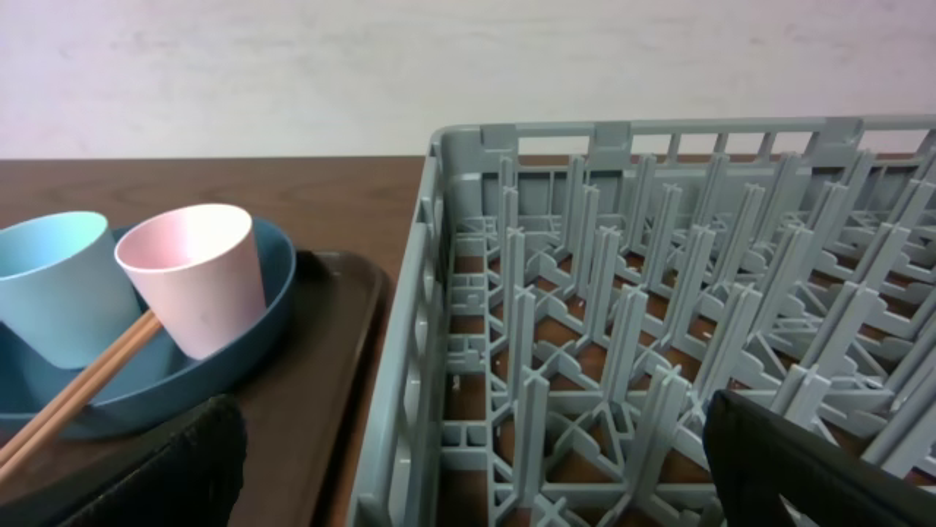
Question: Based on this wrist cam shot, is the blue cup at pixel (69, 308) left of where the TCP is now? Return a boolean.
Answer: True

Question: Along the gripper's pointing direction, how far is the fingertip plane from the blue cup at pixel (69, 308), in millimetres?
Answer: 167 millimetres or so.

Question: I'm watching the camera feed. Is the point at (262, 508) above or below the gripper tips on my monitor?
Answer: In the photo, the point at (262, 508) is below the gripper tips.

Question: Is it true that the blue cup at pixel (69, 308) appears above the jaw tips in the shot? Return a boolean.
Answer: True.

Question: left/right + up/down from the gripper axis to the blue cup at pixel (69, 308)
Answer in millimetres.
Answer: Move 234 millimetres left and 69 millimetres down.

